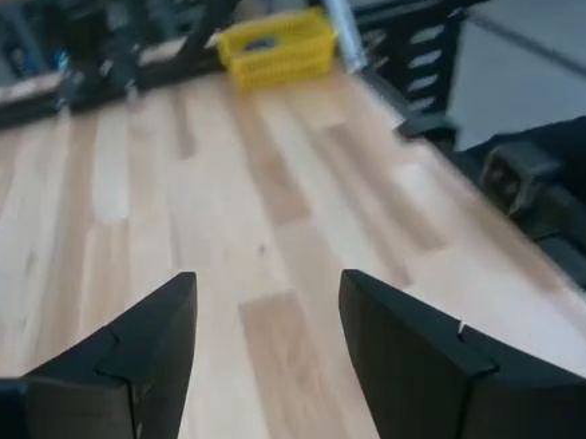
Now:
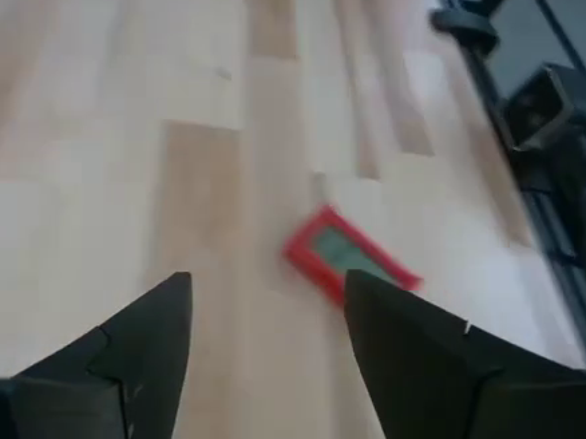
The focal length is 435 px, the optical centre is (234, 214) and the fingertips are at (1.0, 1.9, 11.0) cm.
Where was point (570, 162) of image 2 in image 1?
[555, 209]
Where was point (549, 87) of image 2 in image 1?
[504, 164]
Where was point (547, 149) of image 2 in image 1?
[532, 203]
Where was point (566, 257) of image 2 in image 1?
out of view
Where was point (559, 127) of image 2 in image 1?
[529, 187]
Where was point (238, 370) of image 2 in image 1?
out of view
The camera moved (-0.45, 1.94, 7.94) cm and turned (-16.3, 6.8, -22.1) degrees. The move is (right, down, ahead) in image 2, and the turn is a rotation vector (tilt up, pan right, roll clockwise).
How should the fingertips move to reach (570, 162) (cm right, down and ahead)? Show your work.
Match in image 1: (555, 209)
Lens distortion: small
With the camera's turn undone = (555, 209) rotated by (16.3, -6.8, 22.1) degrees = (486, 196)
Parallax in x = 486 - 570 = -84 px
Pixels from centre = 486 - 234 = 252 px
Depth = (focal length * move right - pixels from centre * move ahead) / parallax = (435 * (-0.45) - 252 * 7.94) / (-84) = (-195.75 - 2000.88) / (-84) = -2196.63 / (-84) = 26.2 cm
Right of the camera ~ 20.6 cm
Down from the camera ~ -3.2 cm
From the fingertips = (right, down, depth) - fingertips = (20.6, -3.2, 26.2) - (1.0, 1.9, 11.0) = (19.6, -5.1, 15.2) cm
Between the fingers? no
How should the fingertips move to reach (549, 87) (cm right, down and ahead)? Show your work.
Match in image 1: (504, 164)
Lens distortion: small
With the camera's turn undone = (504, 164) rotated by (16.3, -6.8, 22.1) degrees = (469, 139)
Parallax in x = 469 - 549 = -80 px
Pixels from centre = 469 - 234 = 235 px
Depth = (focal length * move right - pixels from centre * move ahead) / parallax = (435 * (-0.45) - 235 * 7.94) / (-80) = (-195.75 - 1865.9) / (-80) = -2061.65 / (-80) = 25.8 cm
Right of the camera ~ 18.9 cm
Down from the camera ~ -7.7 cm
From the fingertips = (right, down, depth) - fingertips = (18.9, -7.7, 25.8) - (1.0, 1.9, 11.0) = (17.9, -9.6, 14.8) cm
Between the fingers? no
